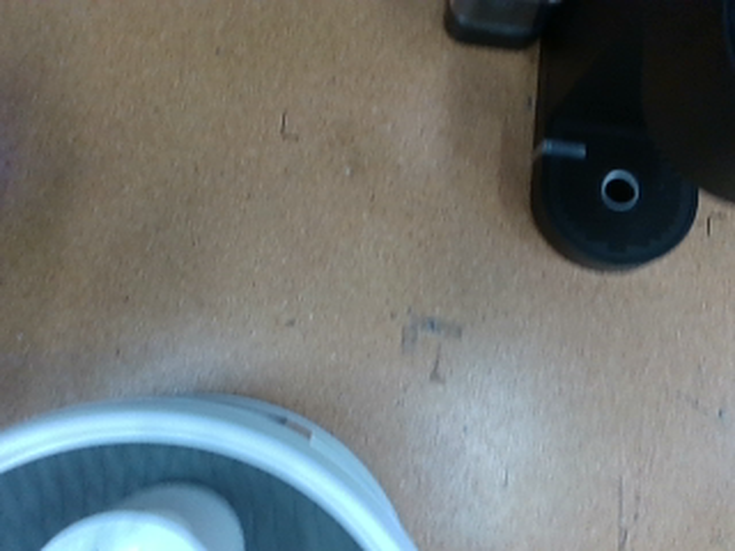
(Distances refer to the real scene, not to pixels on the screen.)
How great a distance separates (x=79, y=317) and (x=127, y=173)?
111mm

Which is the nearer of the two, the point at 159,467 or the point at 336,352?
the point at 159,467

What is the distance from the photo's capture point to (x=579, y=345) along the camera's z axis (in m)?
0.53

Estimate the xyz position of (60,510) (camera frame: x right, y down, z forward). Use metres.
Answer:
(-0.145, 0.108, 0.324)

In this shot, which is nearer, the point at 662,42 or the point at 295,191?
the point at 662,42

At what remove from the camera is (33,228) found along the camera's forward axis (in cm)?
51.4

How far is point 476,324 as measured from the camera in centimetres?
52.7

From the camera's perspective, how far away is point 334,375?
0.51m

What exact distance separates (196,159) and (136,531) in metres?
0.34

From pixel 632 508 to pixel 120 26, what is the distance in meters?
0.53

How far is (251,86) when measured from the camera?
543 millimetres

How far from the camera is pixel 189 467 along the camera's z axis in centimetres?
32.8

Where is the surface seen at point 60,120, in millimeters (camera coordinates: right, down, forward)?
(-237, -115, 528)

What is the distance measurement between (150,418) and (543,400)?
0.30m

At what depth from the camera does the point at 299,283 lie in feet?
1.71

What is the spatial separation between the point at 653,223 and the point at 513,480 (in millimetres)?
214

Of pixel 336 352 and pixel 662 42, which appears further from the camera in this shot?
pixel 336 352

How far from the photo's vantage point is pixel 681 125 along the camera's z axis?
12.78 inches

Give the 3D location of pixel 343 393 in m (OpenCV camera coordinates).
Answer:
(-0.026, 0.087, 0.512)

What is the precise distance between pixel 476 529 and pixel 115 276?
31.7 cm

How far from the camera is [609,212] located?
51.7 cm
